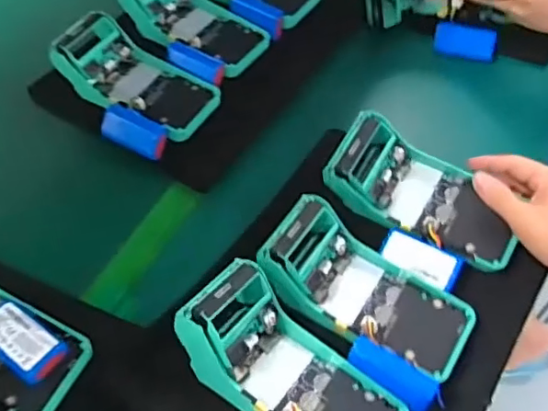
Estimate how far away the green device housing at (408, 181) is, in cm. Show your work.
Edges: (338, 144), (511, 258)
True span ≈ 18.7 cm
Span in the image = √((511 − 338)² + (258 − 144)²) = 207 px
Focal length ≈ 560 px
Distance = focal length × true span ÷ span in the image = 560 × 18.7 ÷ 207 = 50.6 cm
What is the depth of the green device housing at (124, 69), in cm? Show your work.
Edges: (62, 33), (201, 125)
True span ≈ 17.9 cm
Span in the image = √((201 − 62)² + (125 − 33)²) = 167 px
Distance = focal length × true span ÷ span in the image = 560 × 17.9 ÷ 167 = 60.0 cm
